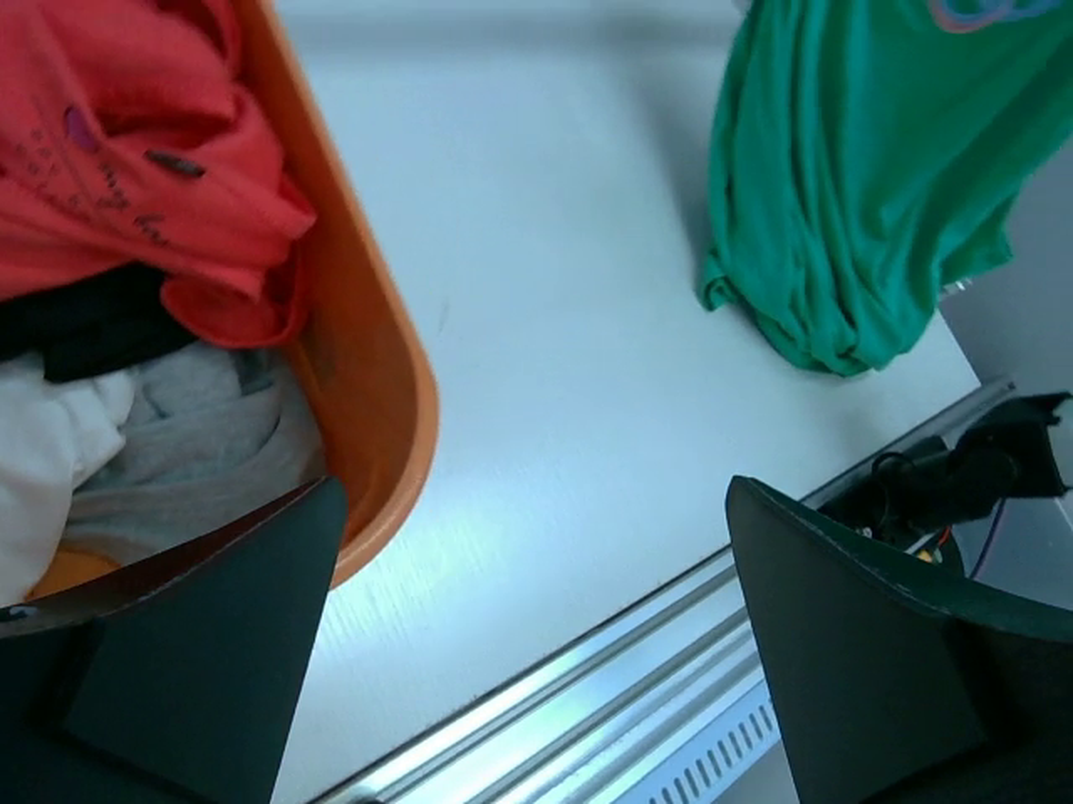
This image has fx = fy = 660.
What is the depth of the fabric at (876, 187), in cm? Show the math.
Real size ≈ 23.8 cm
Edge pixels: (710, 187), (1018, 187)
Apparent size = 1018 - 710 = 308 px
Distance from the camera = focal length × real size / apparent size = 660 × 23.8 / 308 = 51.0 cm
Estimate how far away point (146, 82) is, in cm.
22.7
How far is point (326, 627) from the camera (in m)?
0.353
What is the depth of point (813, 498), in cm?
55.7
